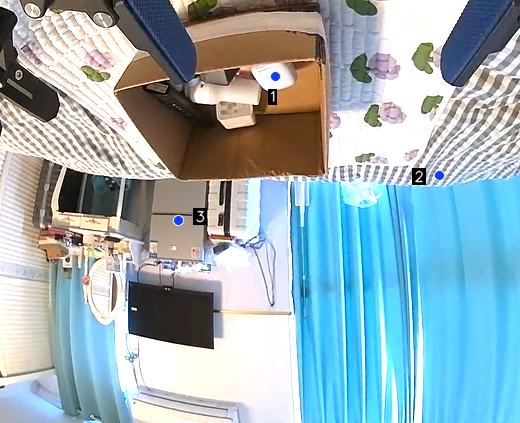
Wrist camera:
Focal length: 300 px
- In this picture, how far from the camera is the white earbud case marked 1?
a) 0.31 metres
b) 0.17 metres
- a
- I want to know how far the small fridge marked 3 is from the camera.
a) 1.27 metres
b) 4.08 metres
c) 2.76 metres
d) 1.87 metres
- d
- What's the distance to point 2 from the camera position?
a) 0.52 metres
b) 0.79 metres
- a
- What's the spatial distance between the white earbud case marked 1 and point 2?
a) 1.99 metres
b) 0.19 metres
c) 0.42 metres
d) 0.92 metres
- c
